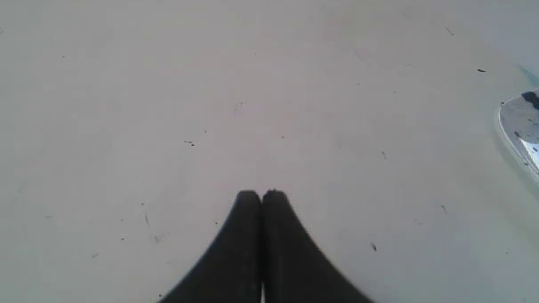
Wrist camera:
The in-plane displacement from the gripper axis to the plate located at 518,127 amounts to 191 mm right and 56 mm down.
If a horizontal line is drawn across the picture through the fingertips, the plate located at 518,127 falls above it.
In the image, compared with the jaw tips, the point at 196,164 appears higher.
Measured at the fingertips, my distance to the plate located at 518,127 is 280 mm.
